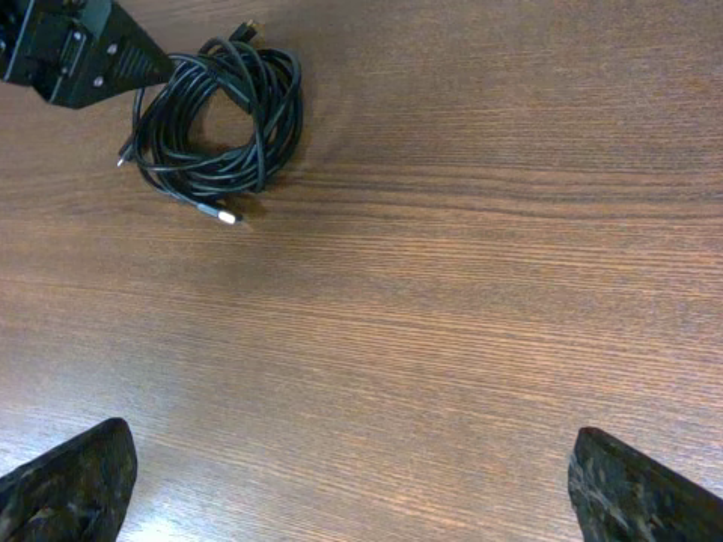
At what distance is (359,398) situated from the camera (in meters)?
0.302

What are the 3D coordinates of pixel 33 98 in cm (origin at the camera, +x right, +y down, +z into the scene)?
(-31.5, -16.6, 46.2)

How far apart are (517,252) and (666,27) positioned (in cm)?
15.8

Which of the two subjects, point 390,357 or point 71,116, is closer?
point 390,357

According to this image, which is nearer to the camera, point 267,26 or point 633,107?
point 633,107

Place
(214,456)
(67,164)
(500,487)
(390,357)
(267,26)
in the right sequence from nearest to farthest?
(500,487) < (390,357) < (214,456) < (267,26) < (67,164)

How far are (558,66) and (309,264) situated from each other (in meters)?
0.201

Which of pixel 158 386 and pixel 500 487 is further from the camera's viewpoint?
pixel 158 386

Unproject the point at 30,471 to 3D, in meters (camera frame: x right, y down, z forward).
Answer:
(-0.048, 0.029, 0.070)

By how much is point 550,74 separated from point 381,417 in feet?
0.772

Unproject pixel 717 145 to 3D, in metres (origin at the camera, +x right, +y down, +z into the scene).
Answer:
(0.194, -0.068, 0.264)

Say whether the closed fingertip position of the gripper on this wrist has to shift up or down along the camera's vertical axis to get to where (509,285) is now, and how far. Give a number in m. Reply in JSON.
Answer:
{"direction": "up", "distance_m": 0.026}

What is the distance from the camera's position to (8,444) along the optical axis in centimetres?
38.9

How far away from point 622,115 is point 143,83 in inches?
11.63

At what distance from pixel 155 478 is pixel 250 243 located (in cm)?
17.7

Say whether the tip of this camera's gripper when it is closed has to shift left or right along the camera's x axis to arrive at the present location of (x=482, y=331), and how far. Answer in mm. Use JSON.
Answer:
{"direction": "right", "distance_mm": 72}

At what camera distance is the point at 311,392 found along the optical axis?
1.028 ft

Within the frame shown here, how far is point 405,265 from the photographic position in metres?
0.309

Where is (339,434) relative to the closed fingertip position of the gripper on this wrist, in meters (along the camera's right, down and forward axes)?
(-0.012, 0.067, 0.207)

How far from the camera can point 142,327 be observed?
0.367 m

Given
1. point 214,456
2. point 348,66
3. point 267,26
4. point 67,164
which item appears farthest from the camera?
point 67,164

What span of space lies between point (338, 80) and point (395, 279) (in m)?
0.154

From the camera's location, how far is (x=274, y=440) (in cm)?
31.5

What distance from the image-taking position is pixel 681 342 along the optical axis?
0.252m

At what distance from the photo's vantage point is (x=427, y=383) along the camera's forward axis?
291mm

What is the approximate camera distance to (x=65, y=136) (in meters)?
0.438

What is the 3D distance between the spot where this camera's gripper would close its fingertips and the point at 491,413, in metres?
0.201
